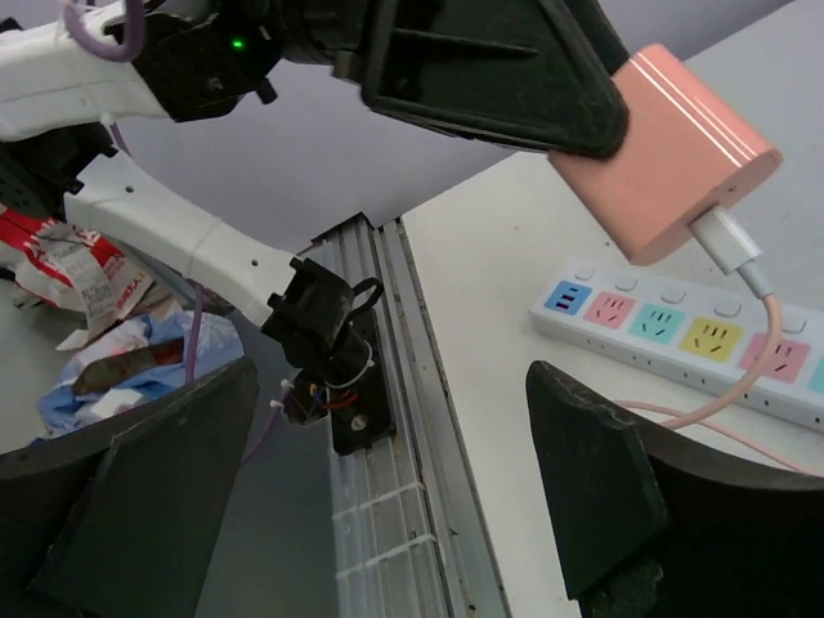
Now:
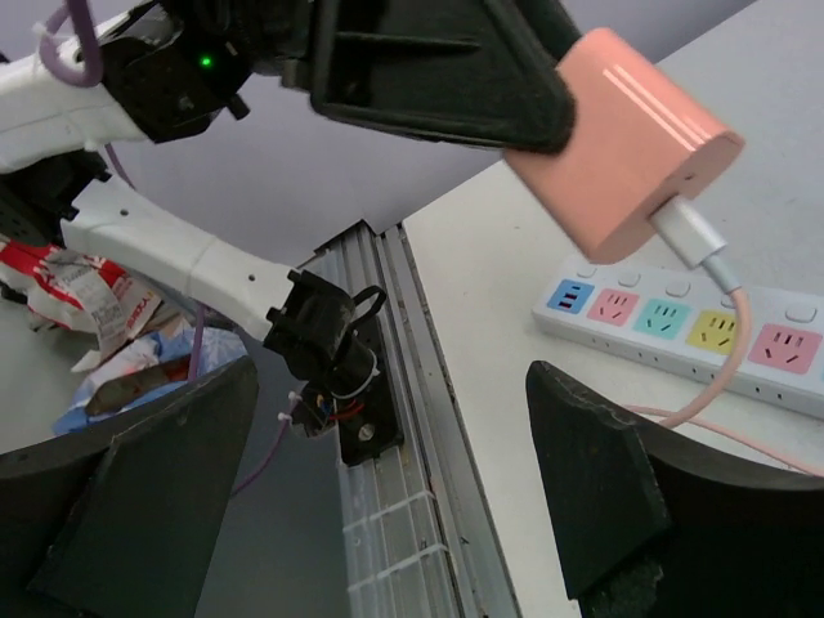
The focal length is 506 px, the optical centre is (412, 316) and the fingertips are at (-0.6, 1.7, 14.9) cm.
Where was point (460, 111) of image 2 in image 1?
[513, 113]
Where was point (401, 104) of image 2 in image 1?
[451, 102]
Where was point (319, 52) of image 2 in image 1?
[375, 46]
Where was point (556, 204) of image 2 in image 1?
[602, 206]
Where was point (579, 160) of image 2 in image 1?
[629, 167]
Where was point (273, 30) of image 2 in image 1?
[313, 18]
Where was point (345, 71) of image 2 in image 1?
[397, 66]
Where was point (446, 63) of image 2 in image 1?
[501, 66]
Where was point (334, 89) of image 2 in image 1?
[386, 83]
